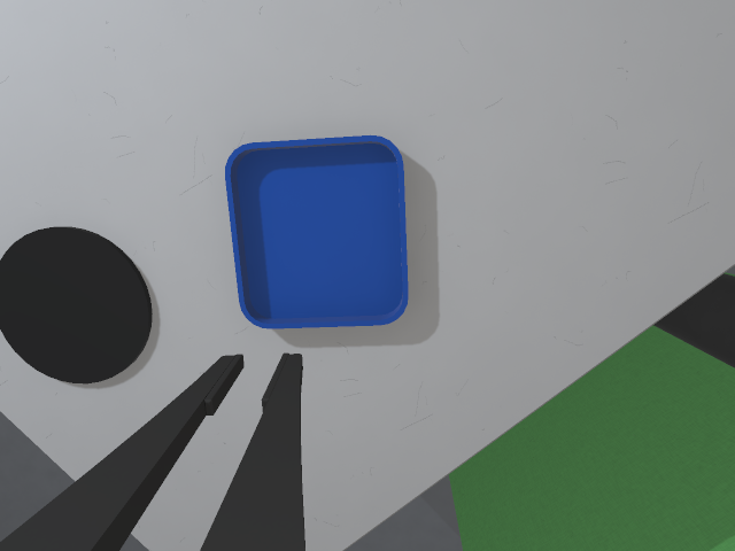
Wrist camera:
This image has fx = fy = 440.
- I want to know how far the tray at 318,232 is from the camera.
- 24.4 cm
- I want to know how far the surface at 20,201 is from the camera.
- 25.4 cm
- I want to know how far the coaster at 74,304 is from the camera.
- 26.0 cm
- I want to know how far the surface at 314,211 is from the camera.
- 24.2 cm
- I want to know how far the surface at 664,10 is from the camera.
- 21.5 cm
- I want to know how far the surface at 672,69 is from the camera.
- 22.0 cm
